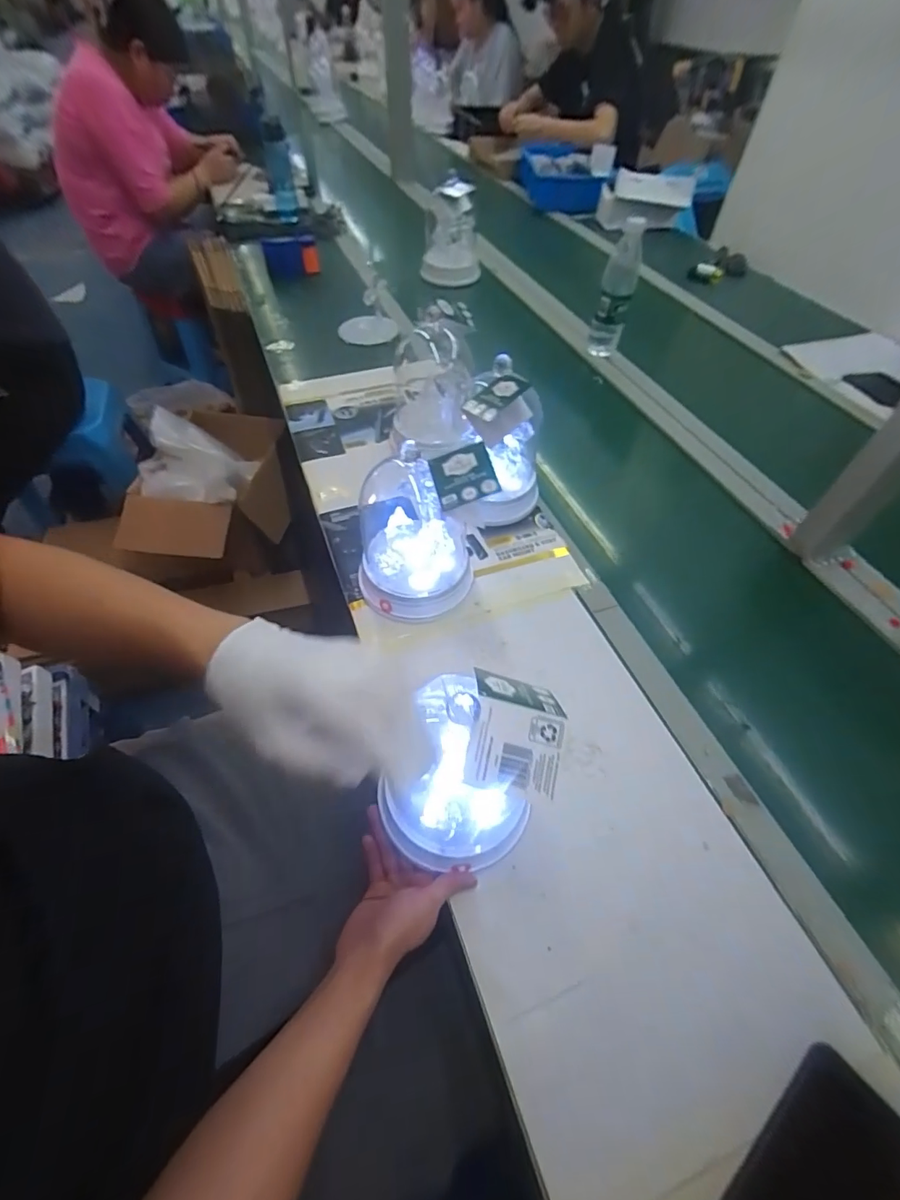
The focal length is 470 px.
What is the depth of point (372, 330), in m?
1.057
